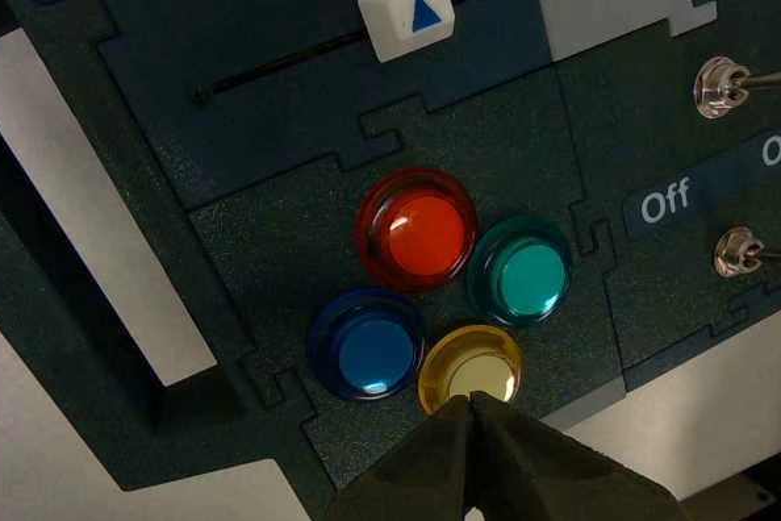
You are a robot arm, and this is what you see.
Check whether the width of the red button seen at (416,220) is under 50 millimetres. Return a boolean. True
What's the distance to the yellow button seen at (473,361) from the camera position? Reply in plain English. From the viewpoint of this photo, the yellow button seen at (473,361) is 157 millimetres away.
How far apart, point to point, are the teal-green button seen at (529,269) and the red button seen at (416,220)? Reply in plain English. Measured point to point, the teal-green button seen at (529,269) and the red button seen at (416,220) are 35 millimetres apart.
